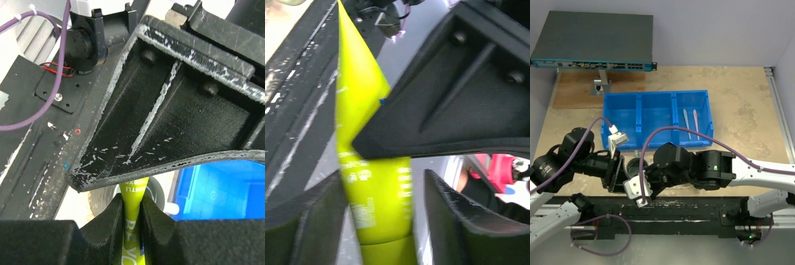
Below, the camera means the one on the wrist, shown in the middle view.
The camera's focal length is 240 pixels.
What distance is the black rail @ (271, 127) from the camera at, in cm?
34 cm
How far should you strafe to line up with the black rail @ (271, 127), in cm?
Left 18 cm
